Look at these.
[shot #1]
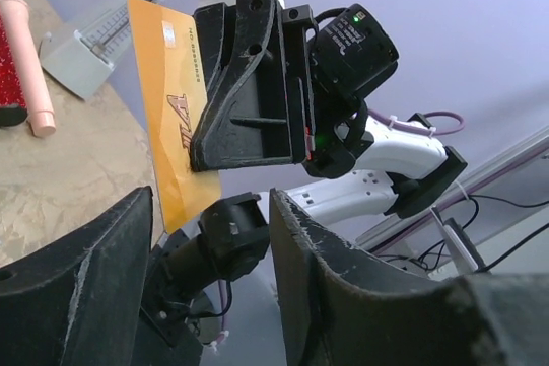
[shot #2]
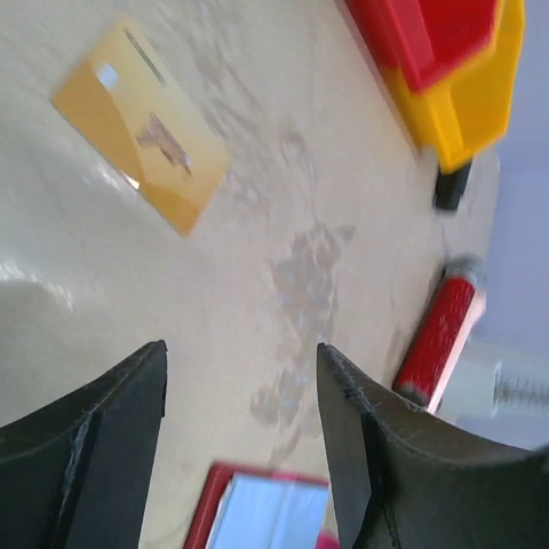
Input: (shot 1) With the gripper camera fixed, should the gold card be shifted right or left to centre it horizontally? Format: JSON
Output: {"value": "right"}
